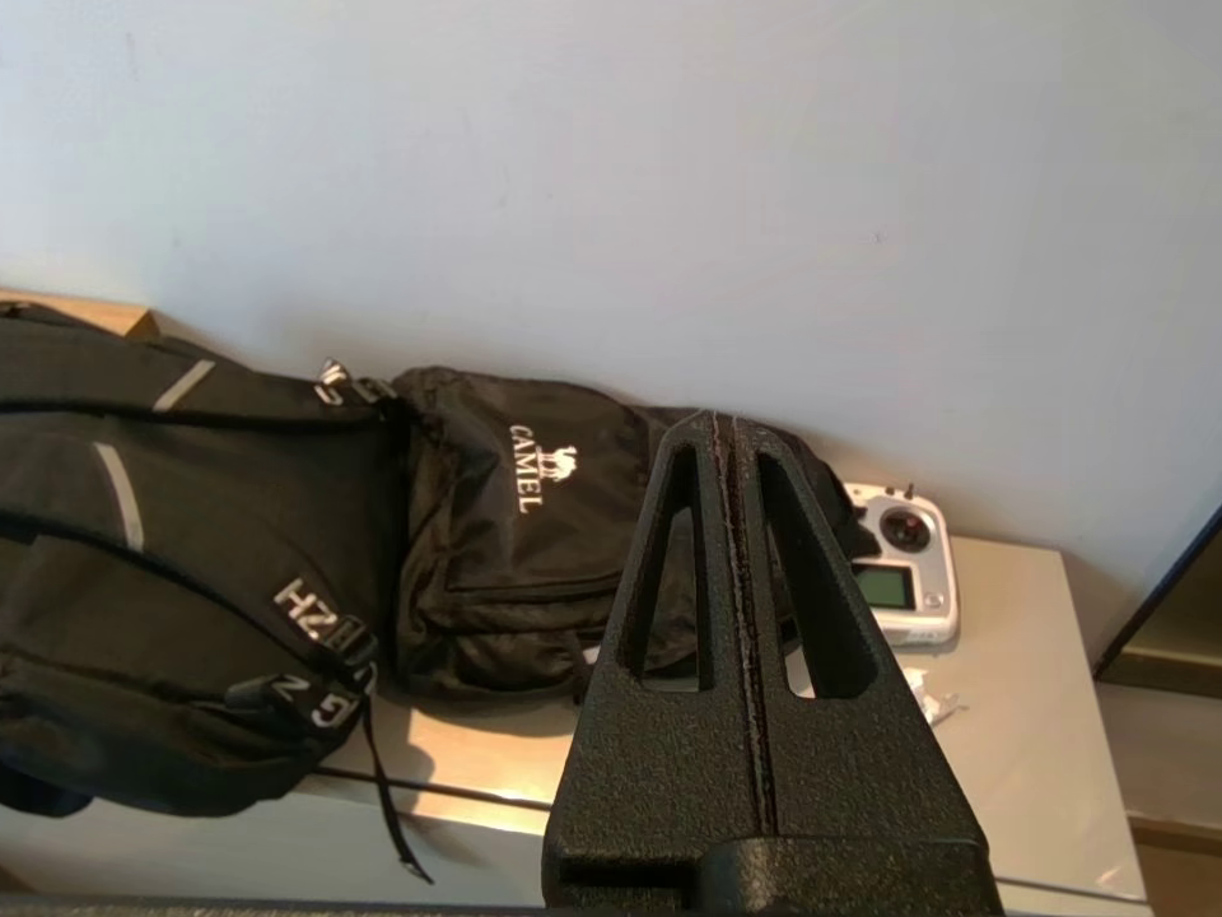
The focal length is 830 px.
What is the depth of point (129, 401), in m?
0.541
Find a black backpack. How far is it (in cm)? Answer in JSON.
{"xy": [125, 501], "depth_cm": 48.5}
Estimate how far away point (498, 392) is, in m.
0.717
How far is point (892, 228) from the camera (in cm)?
61.0
